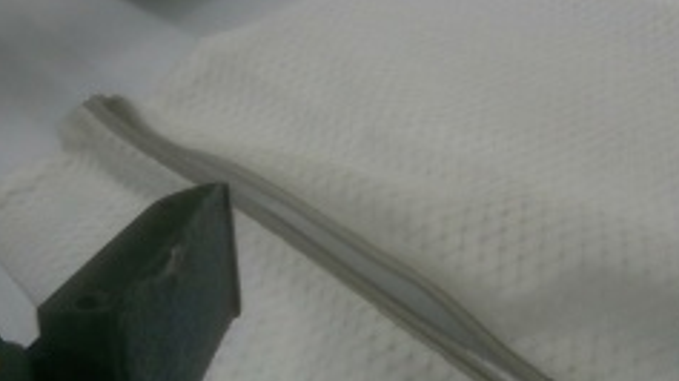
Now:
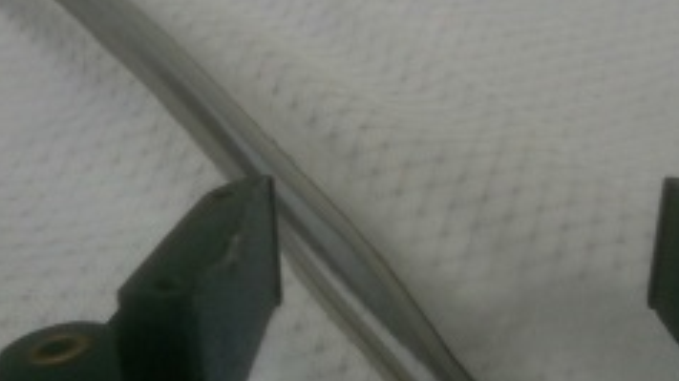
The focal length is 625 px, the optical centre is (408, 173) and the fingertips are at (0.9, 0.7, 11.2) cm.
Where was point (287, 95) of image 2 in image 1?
[350, 194]
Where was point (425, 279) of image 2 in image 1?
[472, 292]
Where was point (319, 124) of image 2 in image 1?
[378, 207]
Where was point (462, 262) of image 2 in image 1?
[497, 273]
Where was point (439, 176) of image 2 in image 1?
[469, 221]
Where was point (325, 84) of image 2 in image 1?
[375, 181]
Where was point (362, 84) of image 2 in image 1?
[401, 180]
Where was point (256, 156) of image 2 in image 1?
[334, 239]
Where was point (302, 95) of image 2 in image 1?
[361, 191]
